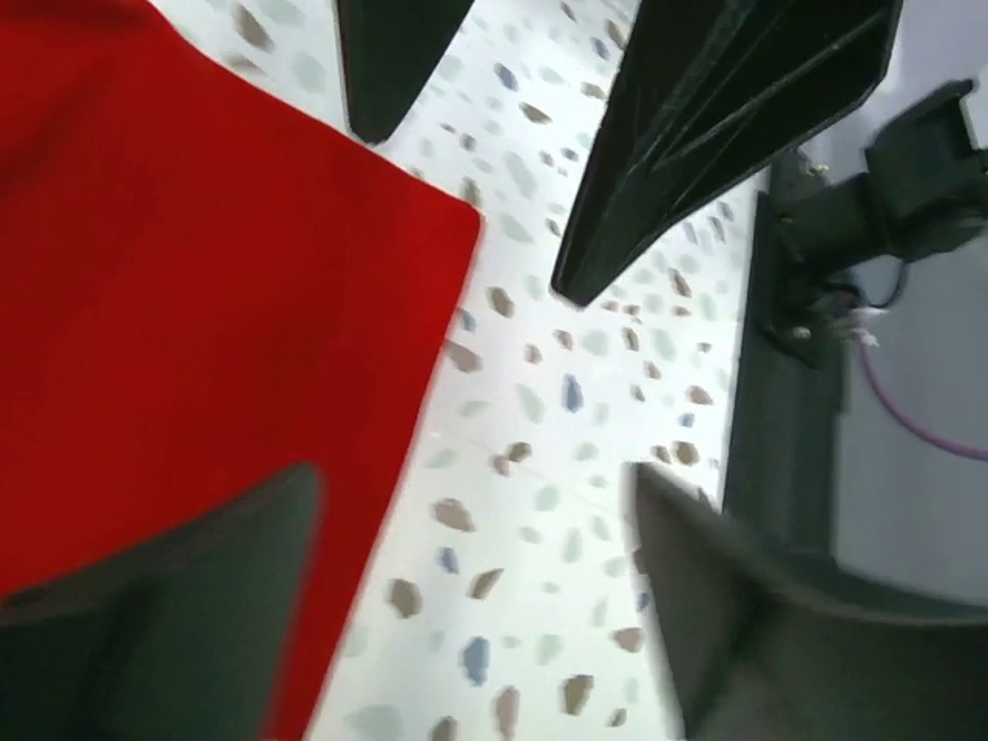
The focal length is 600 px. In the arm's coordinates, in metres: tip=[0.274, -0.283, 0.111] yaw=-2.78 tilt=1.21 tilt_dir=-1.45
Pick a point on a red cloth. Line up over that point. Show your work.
Red cloth: pixel (232, 286)
Going straight down, the gripper lands at: (341, 504)
Offset right in the picture: about -0.048 m
Offset up in the picture: about 0.076 m
Picture right, in the arm's axes = (cos(yaw), sin(yaw)) = (cos(-2.78), sin(-2.78)) = (-0.935, -0.354)
Picture up, in the arm's axes = (-sin(yaw), cos(yaw)) = (0.354, -0.935)
Move = offset right * picture right + offset up * picture up = -0.048 * (-0.935, -0.354) + 0.076 * (0.354, -0.935) = (0.072, -0.054) m
New position = tip + move = (0.274, -0.283) + (0.072, -0.054) = (0.346, -0.337) m
Length of the move = sqrt(0.072^2 + (-0.054)^2) = 0.090 m
Lined up to begin with (within 0.02 m)? 0.090 >= 0.02, so no
